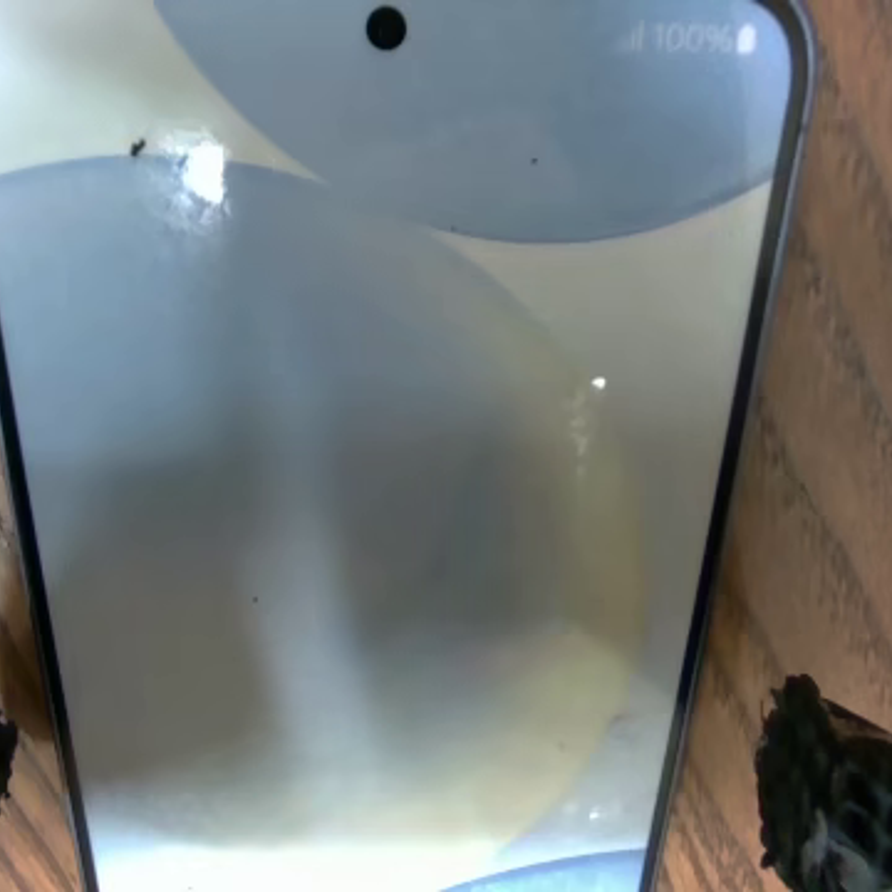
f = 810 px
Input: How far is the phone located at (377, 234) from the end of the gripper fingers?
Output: 5.7 cm
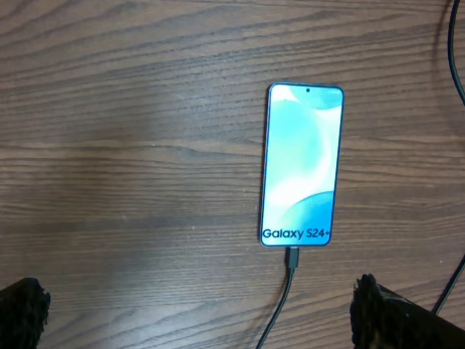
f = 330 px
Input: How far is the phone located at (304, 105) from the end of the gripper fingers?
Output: 25.6 cm
